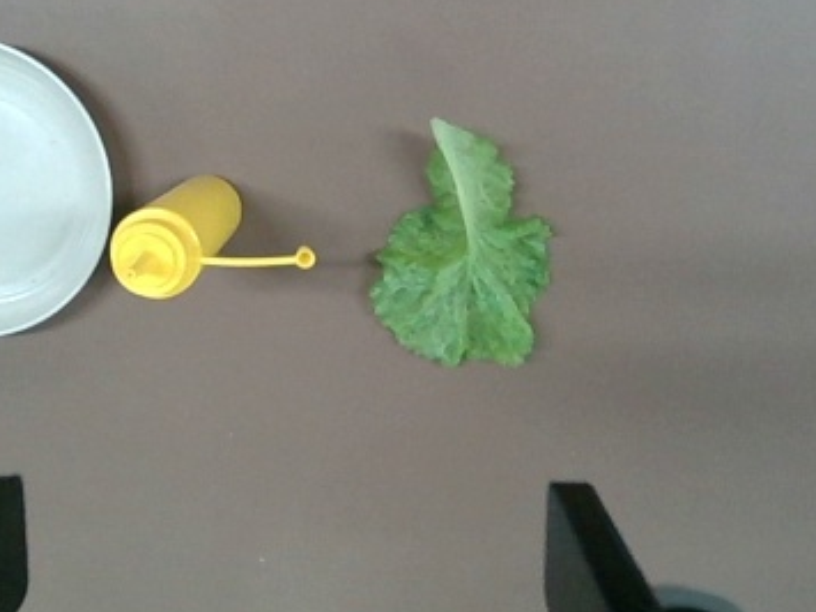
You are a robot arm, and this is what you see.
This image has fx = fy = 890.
The sideways direction that takes the gripper toward the lettuce leaf is right.
Relative to the lettuce leaf, the yellow squeeze bottle is on the left in the image.
